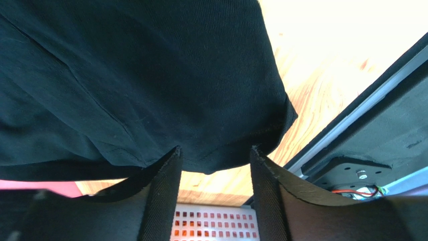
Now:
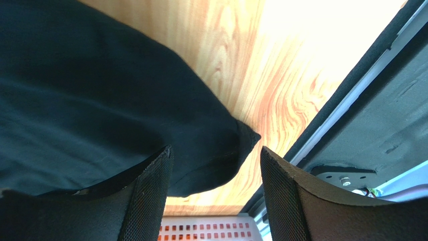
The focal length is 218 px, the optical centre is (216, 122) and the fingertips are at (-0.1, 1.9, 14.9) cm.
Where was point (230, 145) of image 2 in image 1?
[267, 121]
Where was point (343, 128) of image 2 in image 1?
[375, 117]
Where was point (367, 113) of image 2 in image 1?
[401, 104]
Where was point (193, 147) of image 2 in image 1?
[232, 119]
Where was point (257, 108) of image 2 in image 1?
[302, 85]
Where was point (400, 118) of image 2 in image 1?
out of view
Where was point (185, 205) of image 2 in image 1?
[192, 191]
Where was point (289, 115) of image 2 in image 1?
[329, 97]
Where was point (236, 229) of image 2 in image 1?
[240, 220]
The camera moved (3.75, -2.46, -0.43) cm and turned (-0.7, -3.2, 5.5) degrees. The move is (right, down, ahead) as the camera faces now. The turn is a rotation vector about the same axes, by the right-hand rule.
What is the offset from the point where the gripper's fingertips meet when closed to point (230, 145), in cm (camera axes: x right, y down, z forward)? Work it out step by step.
Same point in image 1: (267, 121)
Lens distortion: small
Corrected for the turn = (267, 121) rotated by (0.7, 3.2, -5.5) degrees = (280, 113)
Shift in x = 280 - 230 = 50 px
Pixels from centre = 280 - 216 = 64 px
Depth = (focal length * move right - pixels from centre * move ahead) / shift = (218 * 3.75 - 64 * (-0.43)) / 50 = (817.5 - (-27.52)) / 50 = 845.02 / 50 = 16.9 cm
Right of the camera = (x - centre x) * depth / focal length = (230 - 216) * 16.9 / 218 = 1.1 cm
Down from the camera = (y - centre y) * depth / focal length = (145 - 122) * 16.9 / 218 = 1.8 cm
Offset = (right, down, depth) - fingertips = (1.1, 1.8, 16.9) - (-0.1, 1.9, 14.9) = (1.2, -0.1, 2.0) cm
Between the fingers? maybe
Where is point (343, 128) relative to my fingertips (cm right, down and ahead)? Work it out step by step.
Same point in image 1: (375, 117)
Lens distortion: small
Corrected for the turn = (375, 117) rotated by (0.7, 3.2, -5.5) degrees = (393, 98)
Shift in x = 393 - 343 = 50 px
Pixels from centre = 393 - 216 = 177 px
Depth = (focal length * move right - pixels from centre * move ahead) / shift = (218 * 3.75 - 177 * (-0.43)) / 50 = (817.5 - (-76.11)) / 50 = 893.61 / 50 = 17.9 cm
Right of the camera = (x - centre x) * depth / focal length = (343 - 216) * 17.9 / 218 = 10.4 cm
Down from the camera = (y - centre y) * depth / focal length = (128 - 122) * 17.9 / 218 = 0.5 cm
Offset = (right, down, depth) - fingertips = (10.4, 0.5, 17.9) - (-0.1, 1.9, 14.9) = (10.5, -1.4, 3.0) cm
Between the fingers? no
